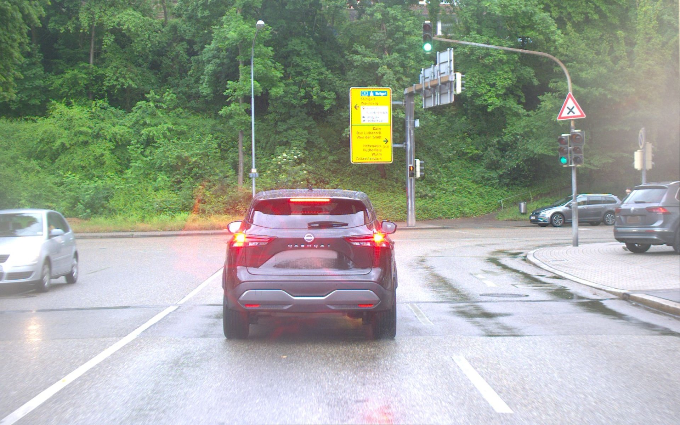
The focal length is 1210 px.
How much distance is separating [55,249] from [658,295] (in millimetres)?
10120

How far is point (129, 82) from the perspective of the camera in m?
66.3

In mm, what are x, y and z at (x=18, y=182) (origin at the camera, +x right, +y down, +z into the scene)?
(-15080, -1190, 57304)

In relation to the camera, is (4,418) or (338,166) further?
(338,166)

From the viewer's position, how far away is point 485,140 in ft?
218

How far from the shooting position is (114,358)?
11454mm

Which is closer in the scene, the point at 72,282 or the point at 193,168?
the point at 72,282

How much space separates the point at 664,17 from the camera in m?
65.8

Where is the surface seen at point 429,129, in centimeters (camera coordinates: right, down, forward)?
(507, -434, 6741)

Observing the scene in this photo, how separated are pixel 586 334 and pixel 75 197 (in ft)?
161

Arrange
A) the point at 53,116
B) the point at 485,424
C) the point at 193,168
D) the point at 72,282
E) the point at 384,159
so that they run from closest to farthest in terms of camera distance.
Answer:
1. the point at 485,424
2. the point at 72,282
3. the point at 384,159
4. the point at 193,168
5. the point at 53,116

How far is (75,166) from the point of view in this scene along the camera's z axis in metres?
60.8

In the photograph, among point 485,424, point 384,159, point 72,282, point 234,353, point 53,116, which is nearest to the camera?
point 485,424

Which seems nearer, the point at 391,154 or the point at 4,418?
the point at 4,418

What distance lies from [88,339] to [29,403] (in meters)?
4.40

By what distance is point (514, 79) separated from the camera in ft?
211

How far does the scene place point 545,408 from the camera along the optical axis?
28.6ft

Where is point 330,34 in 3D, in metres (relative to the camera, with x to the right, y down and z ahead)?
(-0.40, -9.55, 67.23)

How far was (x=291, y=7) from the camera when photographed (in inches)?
2579

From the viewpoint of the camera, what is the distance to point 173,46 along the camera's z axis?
71795 mm

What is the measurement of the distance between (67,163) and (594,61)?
90.8 feet

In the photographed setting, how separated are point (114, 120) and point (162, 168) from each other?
138 inches

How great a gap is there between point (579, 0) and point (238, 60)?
20068 mm
